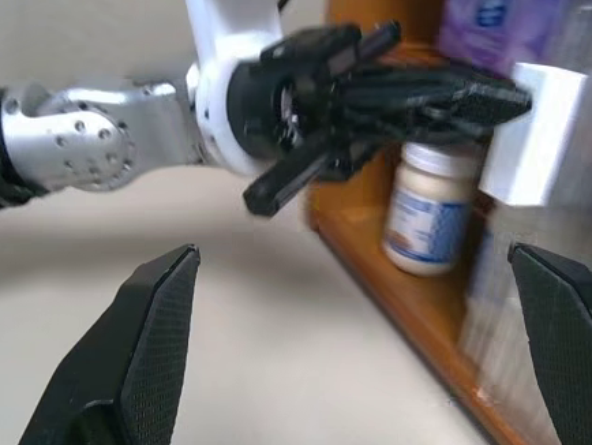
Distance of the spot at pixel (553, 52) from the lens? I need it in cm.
23.3
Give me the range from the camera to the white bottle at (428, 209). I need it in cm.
35.6
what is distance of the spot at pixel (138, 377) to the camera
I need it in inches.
2.9
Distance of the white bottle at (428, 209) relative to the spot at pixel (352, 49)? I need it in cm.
15.3
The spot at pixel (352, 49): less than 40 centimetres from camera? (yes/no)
Yes.
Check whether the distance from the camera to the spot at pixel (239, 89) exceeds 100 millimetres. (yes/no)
Yes.
